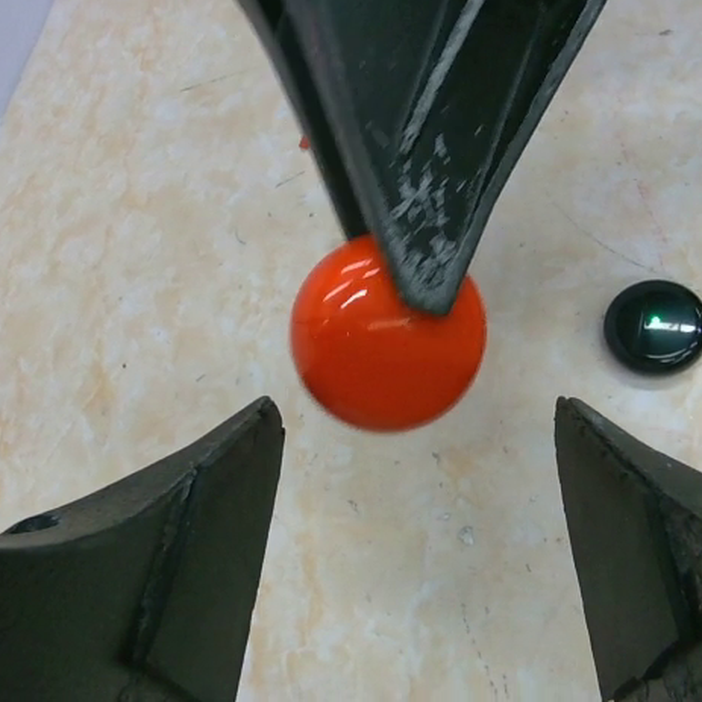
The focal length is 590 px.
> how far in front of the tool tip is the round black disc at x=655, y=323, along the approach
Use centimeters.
10.6
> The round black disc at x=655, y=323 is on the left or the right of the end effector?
right
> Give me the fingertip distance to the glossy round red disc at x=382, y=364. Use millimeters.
22
